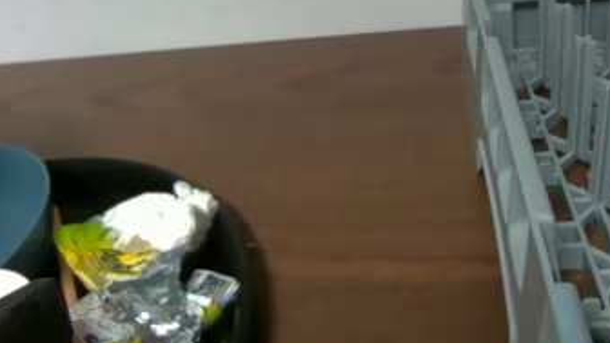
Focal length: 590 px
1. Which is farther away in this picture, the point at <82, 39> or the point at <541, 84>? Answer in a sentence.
Of the point at <82, 39> and the point at <541, 84>, the one sitting further away is the point at <82, 39>.
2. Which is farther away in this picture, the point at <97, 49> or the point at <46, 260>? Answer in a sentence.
Of the point at <97, 49> and the point at <46, 260>, the one sitting further away is the point at <97, 49>.
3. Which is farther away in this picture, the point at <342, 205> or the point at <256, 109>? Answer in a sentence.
Of the point at <342, 205> and the point at <256, 109>, the one sitting further away is the point at <256, 109>.
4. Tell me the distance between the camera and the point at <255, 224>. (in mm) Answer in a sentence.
From the viewpoint of this photo, the point at <255, 224> is 392 mm away.
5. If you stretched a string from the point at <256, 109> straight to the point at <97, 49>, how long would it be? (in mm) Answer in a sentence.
The Euclidean distance from the point at <256, 109> to the point at <97, 49> measures 269 mm.
